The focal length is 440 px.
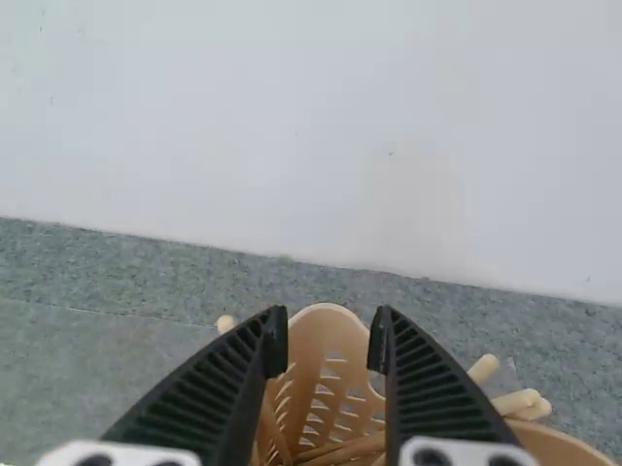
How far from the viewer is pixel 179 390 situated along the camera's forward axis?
0.296ft

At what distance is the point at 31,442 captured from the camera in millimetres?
277

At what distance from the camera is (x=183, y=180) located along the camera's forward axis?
1.251 ft

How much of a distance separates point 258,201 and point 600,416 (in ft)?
1.09

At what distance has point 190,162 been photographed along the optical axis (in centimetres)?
37.0

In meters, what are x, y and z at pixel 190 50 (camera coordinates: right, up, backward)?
(-0.092, 0.129, -0.311)

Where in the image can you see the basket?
(313, 393)

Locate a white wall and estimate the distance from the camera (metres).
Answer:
(311, 116), 0.339 metres

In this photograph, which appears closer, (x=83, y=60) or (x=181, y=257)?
(x=83, y=60)

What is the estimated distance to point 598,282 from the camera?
17.19 inches

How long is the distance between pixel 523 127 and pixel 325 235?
189 millimetres

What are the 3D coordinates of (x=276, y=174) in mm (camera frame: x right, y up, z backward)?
(-38, 51, -373)

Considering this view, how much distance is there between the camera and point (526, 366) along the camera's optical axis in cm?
37.6

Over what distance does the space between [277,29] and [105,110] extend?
15.1 cm

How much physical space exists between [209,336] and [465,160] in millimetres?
251

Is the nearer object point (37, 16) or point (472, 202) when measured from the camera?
point (37, 16)

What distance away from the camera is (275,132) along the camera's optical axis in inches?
13.72

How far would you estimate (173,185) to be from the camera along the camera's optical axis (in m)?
0.39

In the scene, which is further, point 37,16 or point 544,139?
point 544,139
